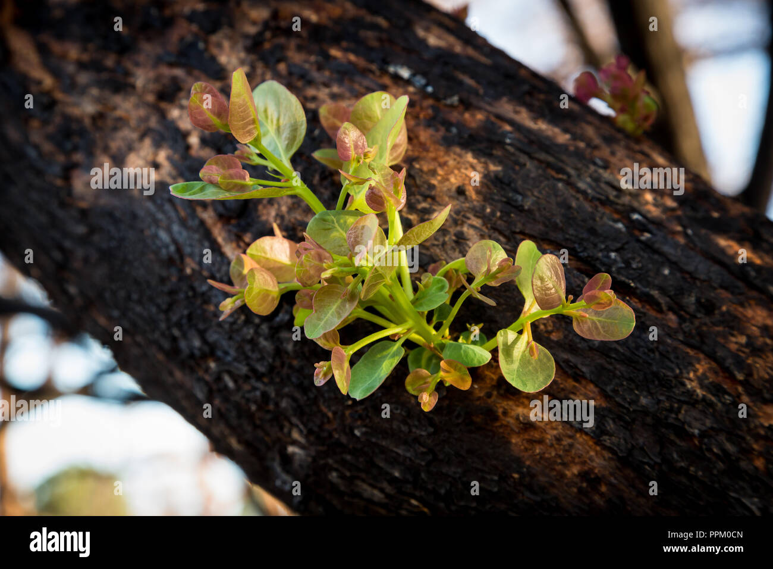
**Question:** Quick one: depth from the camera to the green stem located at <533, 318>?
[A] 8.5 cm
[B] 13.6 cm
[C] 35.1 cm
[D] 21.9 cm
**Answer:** D

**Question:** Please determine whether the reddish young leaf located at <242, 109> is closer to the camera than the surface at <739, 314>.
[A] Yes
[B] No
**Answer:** A

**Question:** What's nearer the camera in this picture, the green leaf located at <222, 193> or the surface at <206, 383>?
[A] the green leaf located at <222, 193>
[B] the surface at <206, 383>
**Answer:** A

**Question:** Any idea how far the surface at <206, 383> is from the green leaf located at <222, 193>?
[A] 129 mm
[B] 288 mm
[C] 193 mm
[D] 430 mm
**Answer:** A

